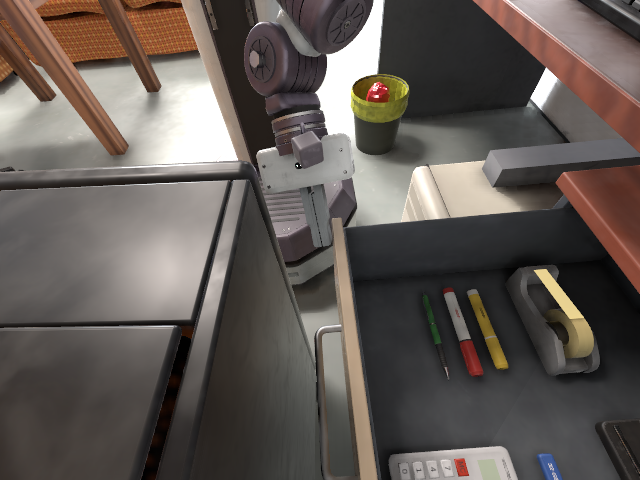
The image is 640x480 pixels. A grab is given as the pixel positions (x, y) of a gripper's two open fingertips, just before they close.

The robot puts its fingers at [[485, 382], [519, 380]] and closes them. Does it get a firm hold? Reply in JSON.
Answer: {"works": false, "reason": "misses"}

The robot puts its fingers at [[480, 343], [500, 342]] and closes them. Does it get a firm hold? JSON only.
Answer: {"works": true}

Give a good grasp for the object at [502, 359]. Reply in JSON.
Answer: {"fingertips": [[472, 328], [495, 326]]}

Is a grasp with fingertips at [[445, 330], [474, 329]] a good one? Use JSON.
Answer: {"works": true}

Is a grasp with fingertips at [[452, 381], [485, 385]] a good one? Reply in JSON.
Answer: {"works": false, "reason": "slips"}

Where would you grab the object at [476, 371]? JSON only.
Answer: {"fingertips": [[447, 330], [472, 328]]}

